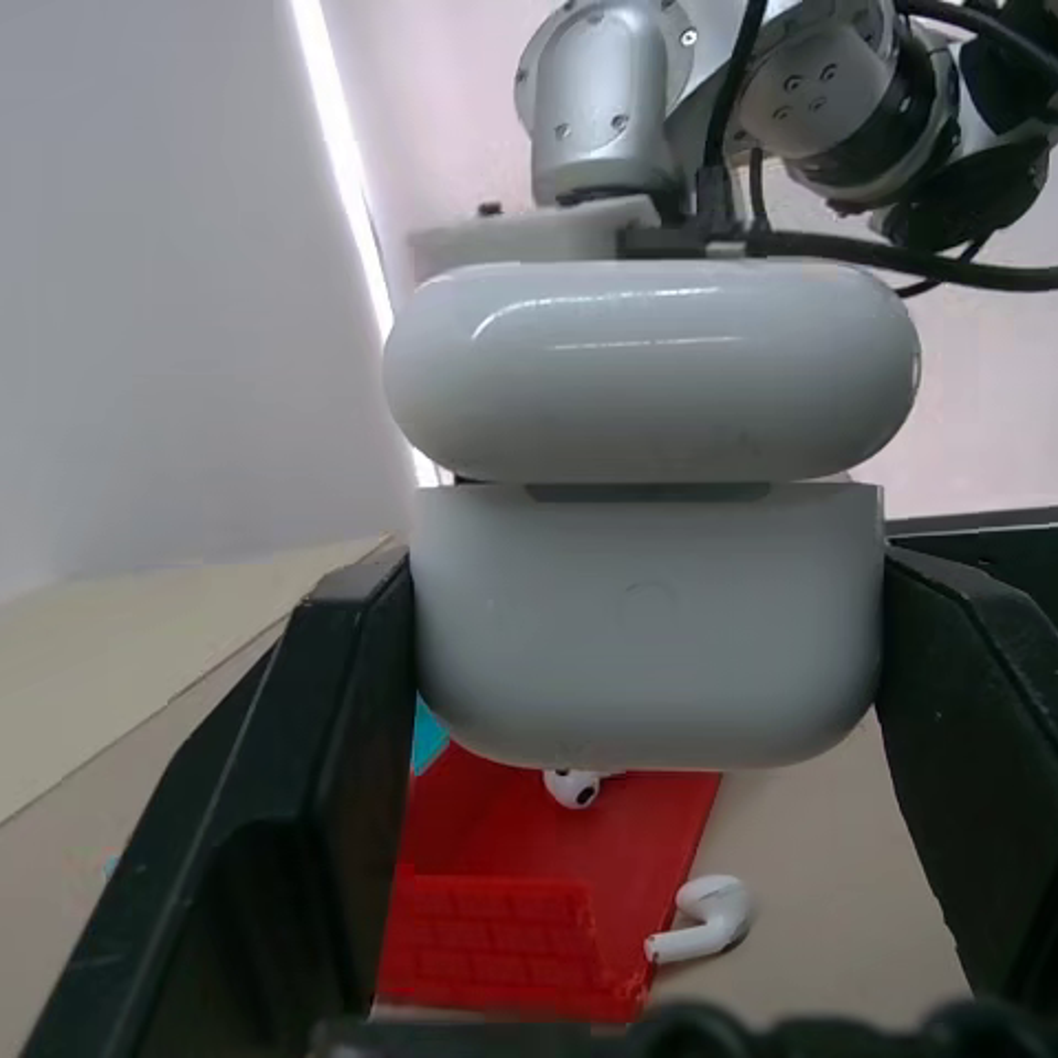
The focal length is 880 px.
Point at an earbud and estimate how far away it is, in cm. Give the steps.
Pixel: (719, 902)
Endpoints: (689, 882), (704, 956)
Size in the image = √((704 − 689)² + (956 − 882)²) = 76 px
True size ≈ 1.7 cm
Depth = focal length × true size ÷ size in the image = 880 × 1.7 ÷ 76 = 19.7 cm
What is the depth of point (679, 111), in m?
0.238
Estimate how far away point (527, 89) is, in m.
0.251
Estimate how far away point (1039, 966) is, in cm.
6.4
